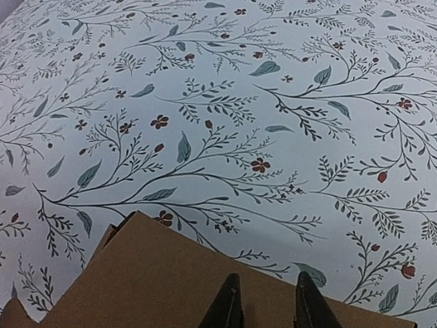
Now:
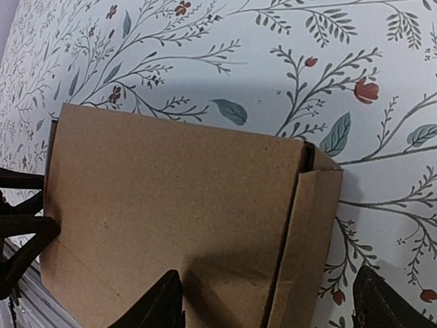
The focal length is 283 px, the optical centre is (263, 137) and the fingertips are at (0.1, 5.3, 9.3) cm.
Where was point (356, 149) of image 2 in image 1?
[401, 306]
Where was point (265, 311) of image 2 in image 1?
out of view
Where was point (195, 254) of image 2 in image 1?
out of view
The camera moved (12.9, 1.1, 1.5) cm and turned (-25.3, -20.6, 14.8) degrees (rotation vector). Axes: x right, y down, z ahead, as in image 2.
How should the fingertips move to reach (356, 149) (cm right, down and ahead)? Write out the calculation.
Match in image 1: (401, 306)
Lens distortion: too large to triangulate
Depth by eye: about 12.7 cm
Right of the camera = (x - centre x) * depth / focal length = (356 - 263) * 12.7 / 283 = 4.2 cm
Down from the camera = (y - centre y) * depth / focal length = (149 - 137) * 12.7 / 283 = 0.5 cm
Offset = (right, down, depth) - fingertips = (4.2, 0.5, 12.7) - (0.1, 5.3, 9.3) = (4.1, -4.8, 3.4) cm
Between the fingers? no
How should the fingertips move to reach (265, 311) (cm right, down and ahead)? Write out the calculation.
Match in image 1: out of view, so can't triangulate
Depth by eye: about 8.0 cm
Right of the camera: about 0.1 cm
Down from the camera: about 5.6 cm
Offset = (right, down, depth) - fingertips = (0.1, 5.6, 8.0) - (0.1, 5.3, 9.3) = (0.0, 0.3, -1.3) cm
Between the fingers? yes
